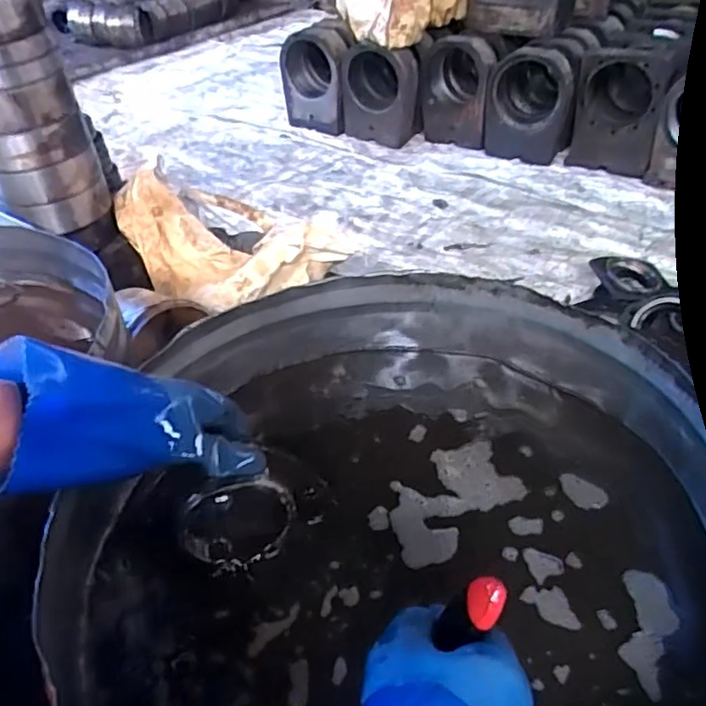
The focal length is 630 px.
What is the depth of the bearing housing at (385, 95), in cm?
168.2
